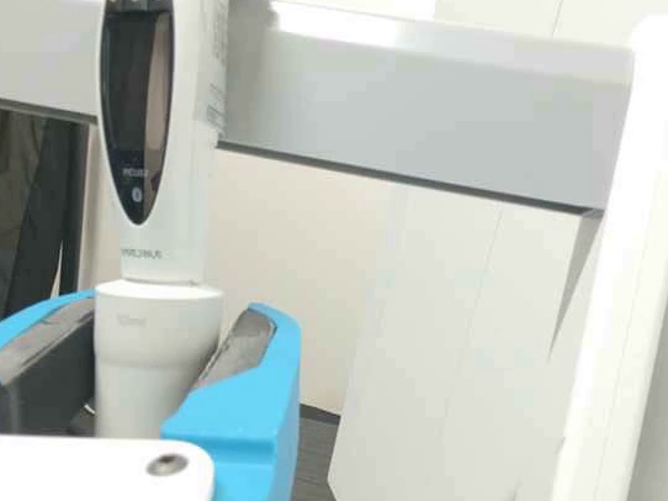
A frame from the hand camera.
point column 450, row 425 z distance from camera (mm) ... 307
lens-to-point column 342, row 372 distance (mm) ... 1044
point column 450, row 425 to point column 648, row 462 dist (mm) ... 120
camera depth of point column 396, row 473 (mm) ... 363
point column 512, row 196 vs point column 648, row 462 nearer ... point column 512, row 196
closest between point column 445, row 356 and point column 9, row 32 ... point column 9, row 32
distance point column 9, row 32 to point column 396, row 473 (mm) ... 324
